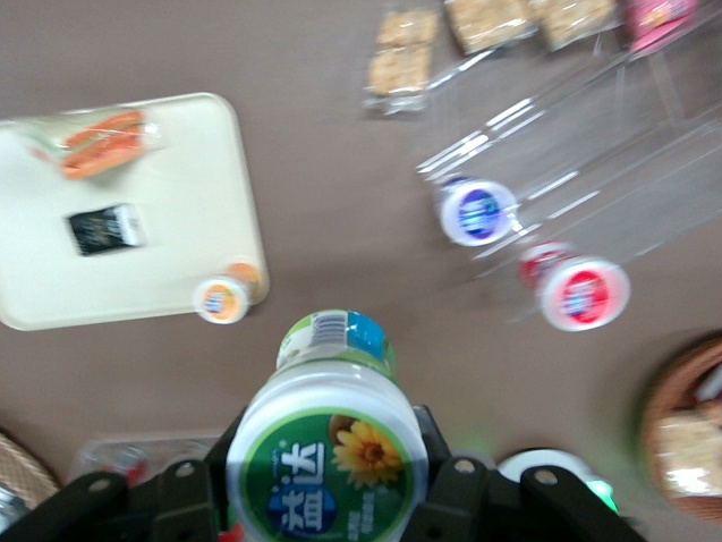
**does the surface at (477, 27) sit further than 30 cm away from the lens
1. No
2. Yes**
2

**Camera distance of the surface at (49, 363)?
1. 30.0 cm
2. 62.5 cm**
2

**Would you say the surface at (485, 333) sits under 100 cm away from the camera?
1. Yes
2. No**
1

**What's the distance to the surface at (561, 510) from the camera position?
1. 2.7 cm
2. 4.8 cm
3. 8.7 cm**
3

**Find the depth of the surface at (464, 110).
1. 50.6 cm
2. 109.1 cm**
1

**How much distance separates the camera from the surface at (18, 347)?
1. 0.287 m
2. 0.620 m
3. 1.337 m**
2

